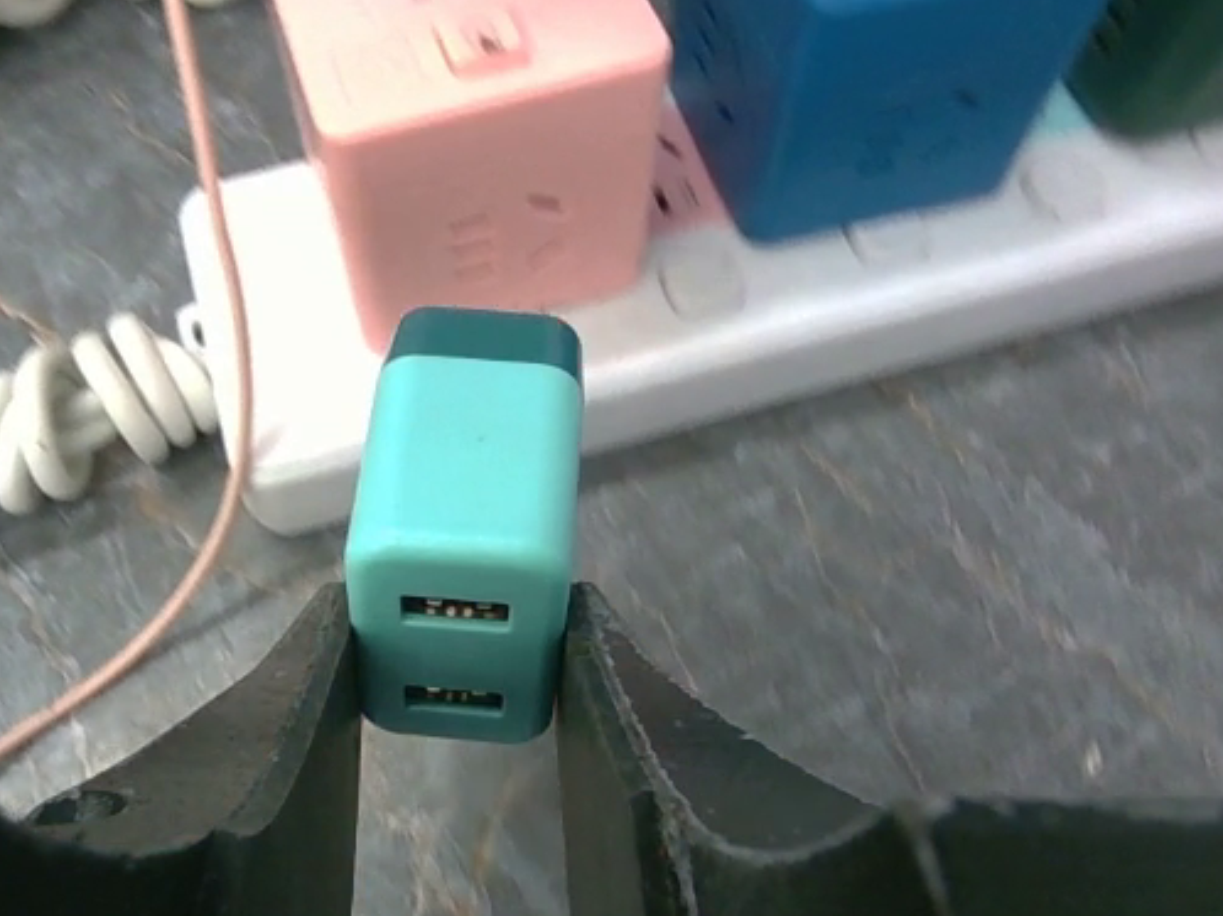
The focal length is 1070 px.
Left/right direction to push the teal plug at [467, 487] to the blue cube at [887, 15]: right.
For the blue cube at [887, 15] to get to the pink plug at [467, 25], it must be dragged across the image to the left.
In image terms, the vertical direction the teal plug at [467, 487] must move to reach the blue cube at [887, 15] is up.
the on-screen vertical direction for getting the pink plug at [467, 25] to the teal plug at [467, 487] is down
